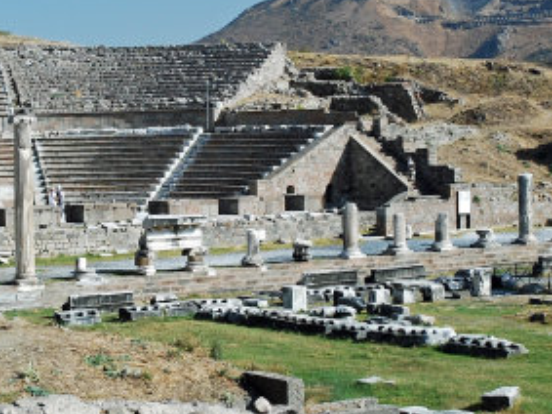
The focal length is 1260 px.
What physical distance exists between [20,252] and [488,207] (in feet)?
70.4

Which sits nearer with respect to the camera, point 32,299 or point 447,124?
point 32,299

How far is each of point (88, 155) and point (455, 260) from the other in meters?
17.3

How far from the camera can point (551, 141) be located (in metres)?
53.6

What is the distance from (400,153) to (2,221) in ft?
57.7

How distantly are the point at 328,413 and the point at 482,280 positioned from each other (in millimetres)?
17845

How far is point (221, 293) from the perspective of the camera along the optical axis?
28.4 m

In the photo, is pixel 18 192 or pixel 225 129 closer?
pixel 18 192

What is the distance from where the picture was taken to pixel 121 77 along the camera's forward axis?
186 feet

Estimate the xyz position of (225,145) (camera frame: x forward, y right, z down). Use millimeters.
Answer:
(46481, -1872, -2268)

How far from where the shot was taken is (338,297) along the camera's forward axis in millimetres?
26497

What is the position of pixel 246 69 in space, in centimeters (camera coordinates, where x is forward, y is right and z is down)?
(5662, -132, -618)

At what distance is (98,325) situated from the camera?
23.3m

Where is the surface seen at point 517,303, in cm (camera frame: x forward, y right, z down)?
(2731, 510, 204)

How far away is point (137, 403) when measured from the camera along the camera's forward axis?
406 inches

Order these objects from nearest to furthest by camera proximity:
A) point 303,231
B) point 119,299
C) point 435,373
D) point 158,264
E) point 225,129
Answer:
point 435,373 → point 119,299 → point 158,264 → point 303,231 → point 225,129

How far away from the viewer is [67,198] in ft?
140

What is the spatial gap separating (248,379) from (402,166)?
33.0 metres

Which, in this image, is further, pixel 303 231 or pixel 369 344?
pixel 303 231

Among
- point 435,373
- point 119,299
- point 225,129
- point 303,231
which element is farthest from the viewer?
point 225,129

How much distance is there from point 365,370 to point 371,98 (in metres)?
33.7

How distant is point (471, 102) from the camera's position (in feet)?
199

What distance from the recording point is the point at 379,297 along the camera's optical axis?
26.4 meters
